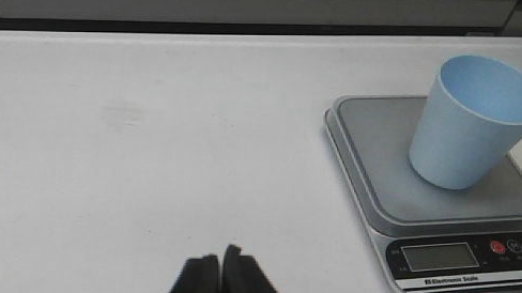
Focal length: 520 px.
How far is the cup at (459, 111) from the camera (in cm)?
37.3
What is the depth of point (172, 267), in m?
0.384
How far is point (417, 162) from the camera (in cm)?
41.7
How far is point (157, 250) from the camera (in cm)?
39.1
